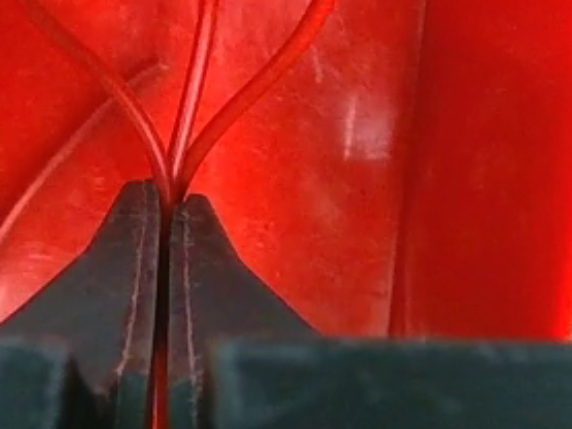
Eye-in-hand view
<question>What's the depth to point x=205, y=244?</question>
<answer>116 millimeters.</answer>
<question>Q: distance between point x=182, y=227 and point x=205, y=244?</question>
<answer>8 millimeters.</answer>
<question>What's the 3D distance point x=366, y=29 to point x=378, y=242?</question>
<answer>46 millimeters.</answer>
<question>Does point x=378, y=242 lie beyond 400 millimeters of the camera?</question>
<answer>Nope.</answer>
